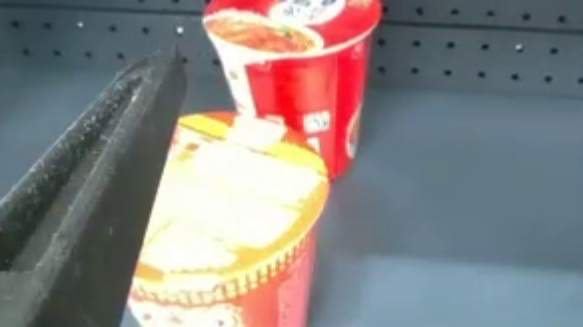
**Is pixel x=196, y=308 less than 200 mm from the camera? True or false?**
false

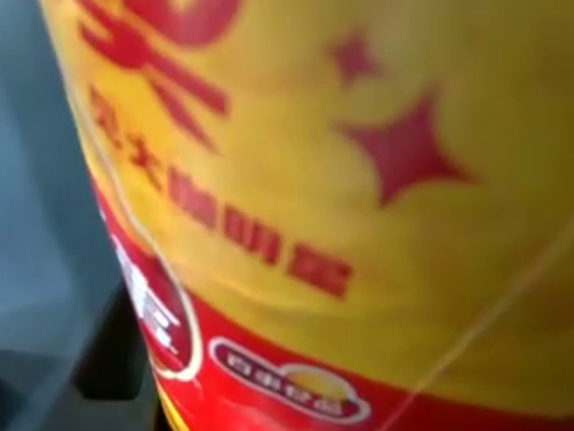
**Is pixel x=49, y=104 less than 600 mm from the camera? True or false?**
true

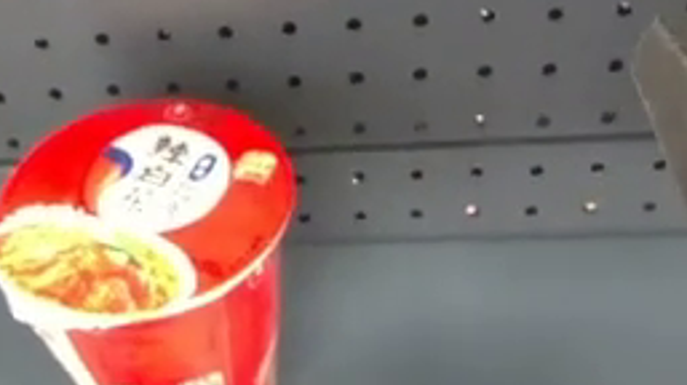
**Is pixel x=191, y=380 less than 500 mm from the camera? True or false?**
true

